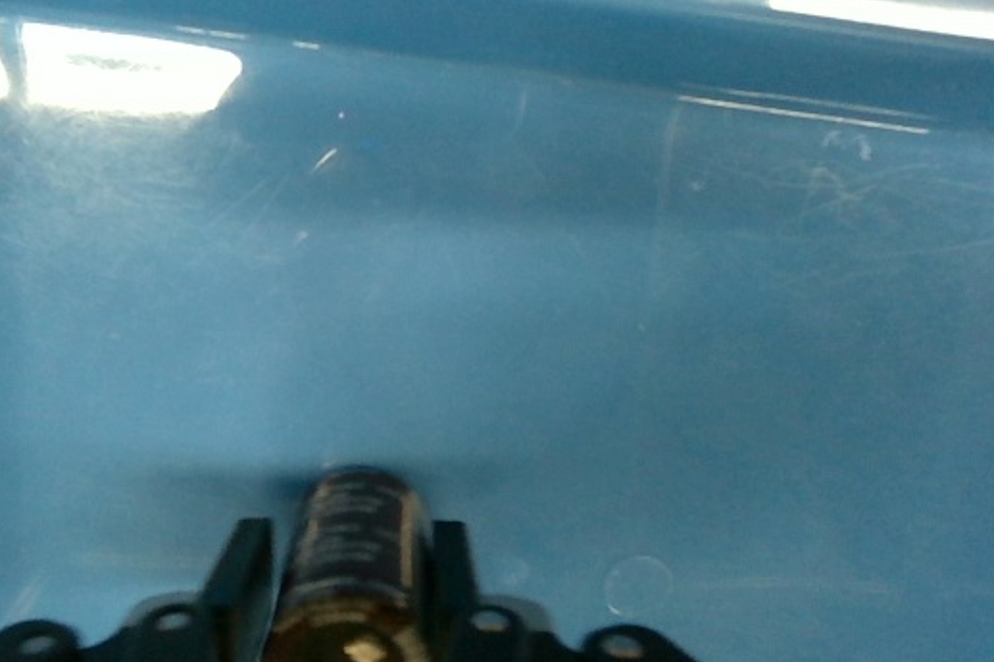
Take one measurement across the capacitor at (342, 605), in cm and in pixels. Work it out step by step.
Actual size ≈ 2.5 cm
Endpoints: (277, 605), (423, 605)
Apparent size = 423 − 277 = 146 px
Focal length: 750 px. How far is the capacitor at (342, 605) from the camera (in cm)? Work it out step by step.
Distance from the camera = focal length × actual size ÷ apparent size = 750 × 2.5 ÷ 146 = 12.8 cm
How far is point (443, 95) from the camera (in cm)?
14.4
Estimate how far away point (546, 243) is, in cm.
15.2
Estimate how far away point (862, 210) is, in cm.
15.0
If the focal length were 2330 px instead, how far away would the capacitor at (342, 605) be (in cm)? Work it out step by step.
Distance from the camera = focal length × actual size ÷ apparent size = 2330 × 2.5 ÷ 146 = 39.9 cm
